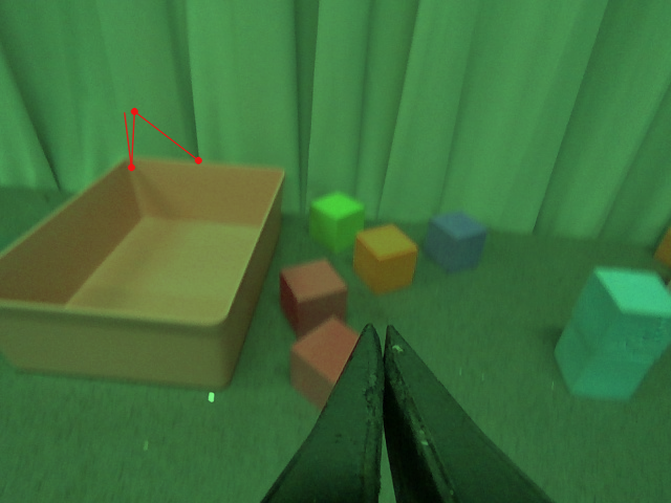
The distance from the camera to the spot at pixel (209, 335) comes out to 352 mm.
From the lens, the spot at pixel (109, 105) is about 655 mm away.
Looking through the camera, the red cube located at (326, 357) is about 376 mm away.
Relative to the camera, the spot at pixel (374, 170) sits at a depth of 687 mm.
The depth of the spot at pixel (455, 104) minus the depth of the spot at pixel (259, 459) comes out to 246 mm.
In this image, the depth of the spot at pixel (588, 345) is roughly 403 mm.
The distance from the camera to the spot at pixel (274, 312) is 505 mm.
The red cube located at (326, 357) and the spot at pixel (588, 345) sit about 256 mm from each other.
